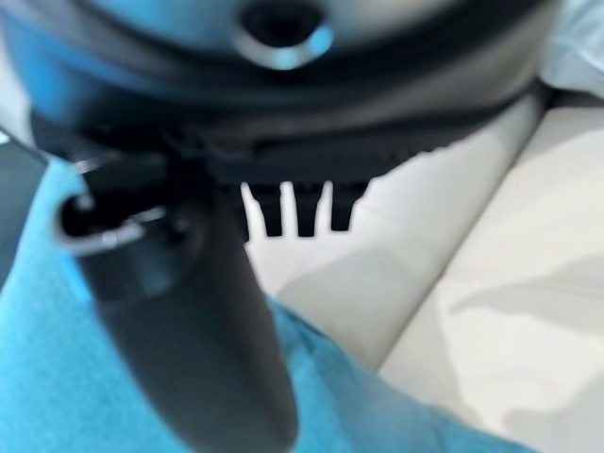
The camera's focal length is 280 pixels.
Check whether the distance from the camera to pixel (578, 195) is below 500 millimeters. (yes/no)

yes

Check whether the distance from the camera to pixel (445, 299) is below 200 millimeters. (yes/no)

no

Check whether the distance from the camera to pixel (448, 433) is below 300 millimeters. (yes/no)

yes

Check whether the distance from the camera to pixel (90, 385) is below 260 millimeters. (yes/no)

yes

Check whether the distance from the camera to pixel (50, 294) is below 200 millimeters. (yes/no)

yes

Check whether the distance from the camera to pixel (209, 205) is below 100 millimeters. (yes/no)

yes

